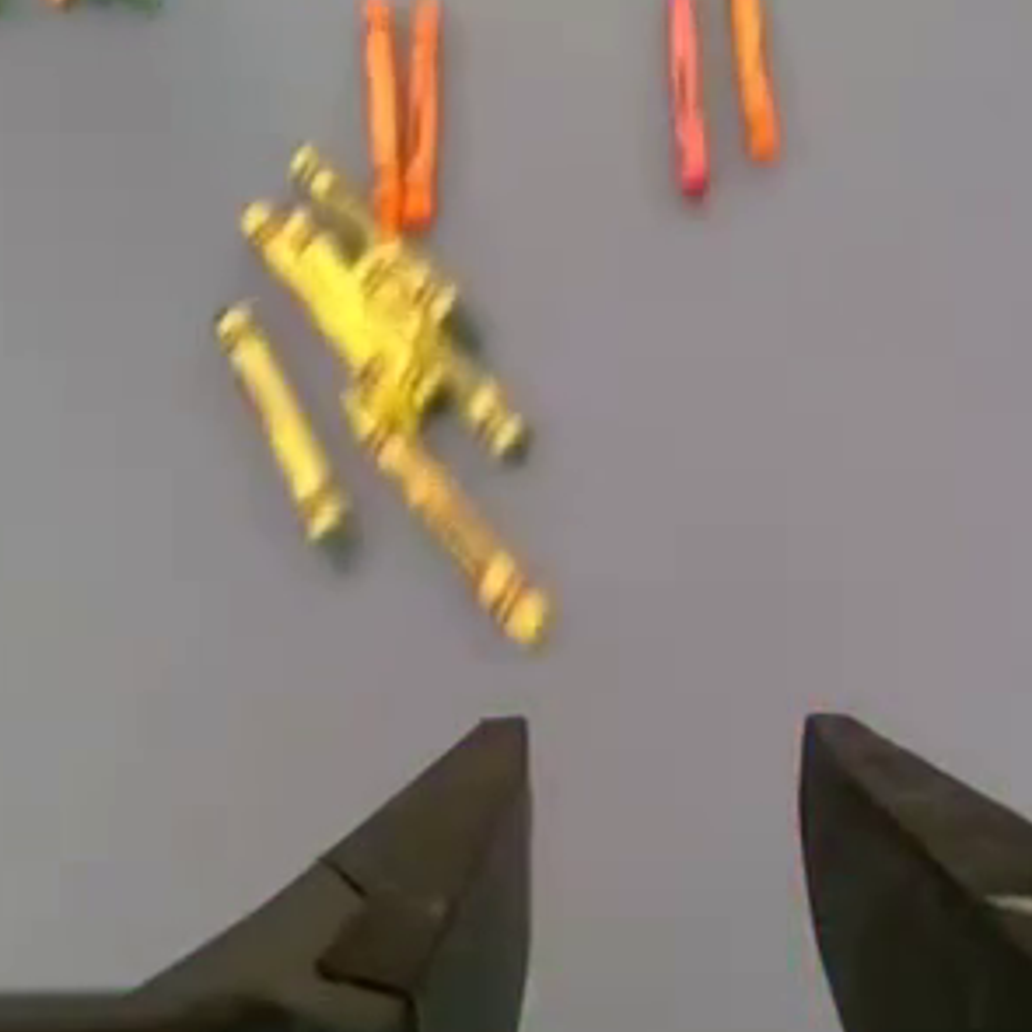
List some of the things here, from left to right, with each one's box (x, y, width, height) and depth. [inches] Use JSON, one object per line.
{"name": "yellow crayon", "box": [217, 304, 133, 242], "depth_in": 12.2}
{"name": "yellow crayon", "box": [343, 392, 206, 255], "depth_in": 11.6}
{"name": "yellow crayon", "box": [444, 357, 88, 105], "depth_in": 12.4}

